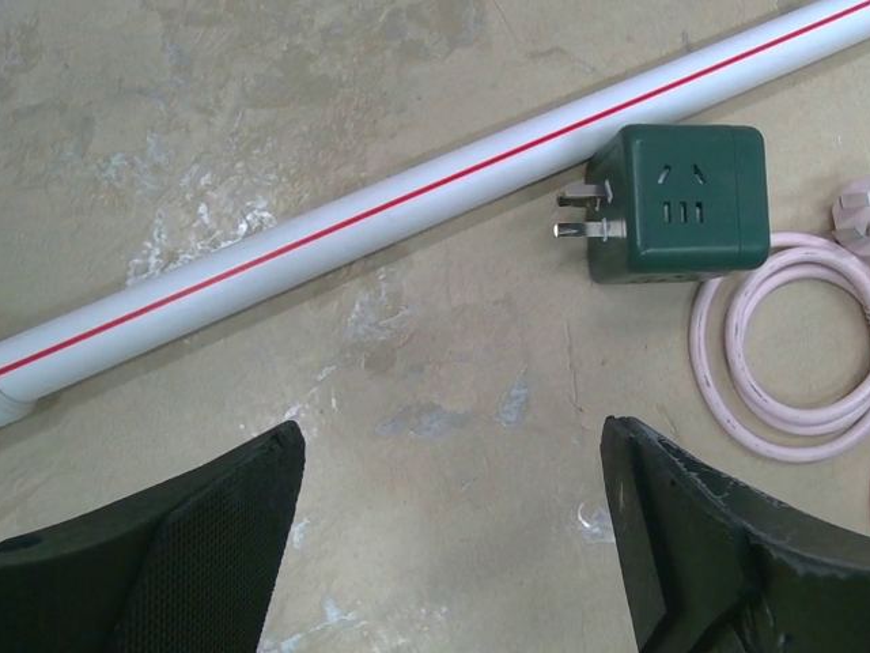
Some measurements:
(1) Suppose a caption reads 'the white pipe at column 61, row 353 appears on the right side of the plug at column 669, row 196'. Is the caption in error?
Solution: yes
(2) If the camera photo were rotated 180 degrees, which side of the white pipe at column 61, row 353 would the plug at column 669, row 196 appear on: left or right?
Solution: left
